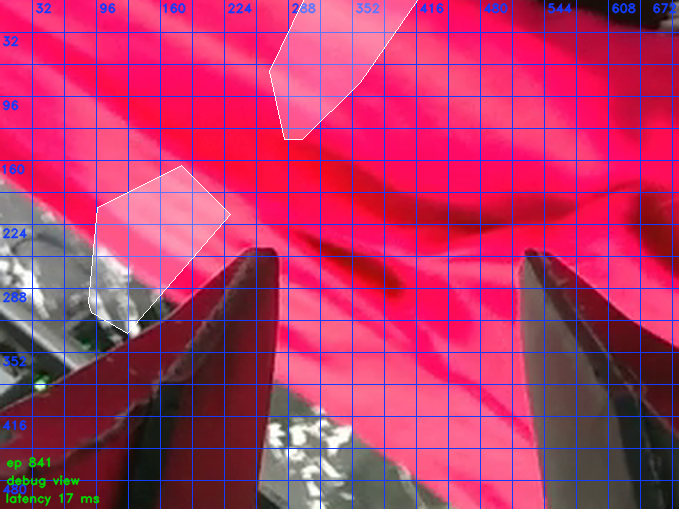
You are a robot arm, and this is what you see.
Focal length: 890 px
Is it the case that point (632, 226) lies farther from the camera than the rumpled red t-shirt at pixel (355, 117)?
no
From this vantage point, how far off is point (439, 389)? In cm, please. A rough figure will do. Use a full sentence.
Point (439, 389) lies at roughly 29 centimeters from the camera.
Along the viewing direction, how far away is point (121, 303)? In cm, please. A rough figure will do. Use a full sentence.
The estimated depth of point (121, 303) from the camera is 48 centimeters.
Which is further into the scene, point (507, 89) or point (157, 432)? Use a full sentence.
In this photo, of point (507, 89) and point (157, 432), the more distant one is point (507, 89).
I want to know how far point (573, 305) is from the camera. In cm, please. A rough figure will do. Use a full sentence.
The camera sees point (573, 305) at a depth of 11 centimeters.
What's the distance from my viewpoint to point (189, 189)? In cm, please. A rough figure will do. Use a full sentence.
From the viewpoint of this photo, point (189, 189) is 33 centimeters away.
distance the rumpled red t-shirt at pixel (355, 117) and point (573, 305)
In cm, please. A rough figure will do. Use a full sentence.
The straight-line distance between the rumpled red t-shirt at pixel (355, 117) and point (573, 305) is 12 centimeters.
